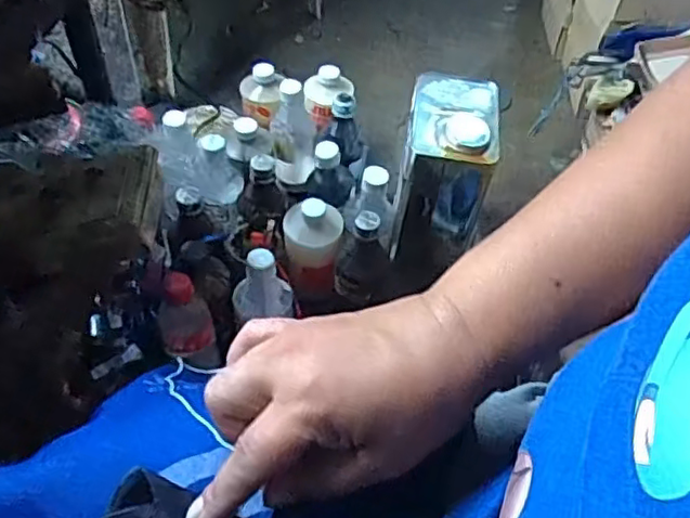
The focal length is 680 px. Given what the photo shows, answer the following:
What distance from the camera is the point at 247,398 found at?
28.8cm

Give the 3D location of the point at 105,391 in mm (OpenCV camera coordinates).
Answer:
(-265, 147, 761)

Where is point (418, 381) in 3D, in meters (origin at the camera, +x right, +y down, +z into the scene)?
(0.030, 0.051, 0.279)

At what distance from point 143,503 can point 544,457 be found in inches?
6.80

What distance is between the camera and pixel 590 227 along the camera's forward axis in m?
0.288

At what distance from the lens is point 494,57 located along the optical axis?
1.328 m

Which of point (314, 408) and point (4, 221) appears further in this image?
point (4, 221)

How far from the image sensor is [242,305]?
76.0cm

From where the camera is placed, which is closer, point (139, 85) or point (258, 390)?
point (258, 390)

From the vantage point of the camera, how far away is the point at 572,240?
289mm

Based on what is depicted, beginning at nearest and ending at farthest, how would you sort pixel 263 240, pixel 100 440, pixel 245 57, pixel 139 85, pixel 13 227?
1. pixel 100 440
2. pixel 13 227
3. pixel 263 240
4. pixel 139 85
5. pixel 245 57

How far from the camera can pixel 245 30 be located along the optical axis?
1.235 meters

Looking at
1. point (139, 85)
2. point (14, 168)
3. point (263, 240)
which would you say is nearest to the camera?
point (14, 168)

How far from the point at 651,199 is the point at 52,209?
46.5cm

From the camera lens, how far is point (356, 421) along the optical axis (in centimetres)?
27.3

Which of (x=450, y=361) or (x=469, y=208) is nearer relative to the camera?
(x=450, y=361)

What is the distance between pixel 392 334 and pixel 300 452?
62mm

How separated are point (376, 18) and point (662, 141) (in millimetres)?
1093

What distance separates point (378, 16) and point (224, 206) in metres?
0.629

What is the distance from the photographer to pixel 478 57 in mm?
1323

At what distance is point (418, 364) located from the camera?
281mm

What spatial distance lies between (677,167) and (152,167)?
44.8cm

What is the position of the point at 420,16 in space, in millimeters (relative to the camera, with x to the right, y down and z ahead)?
(150, -477, 1333)
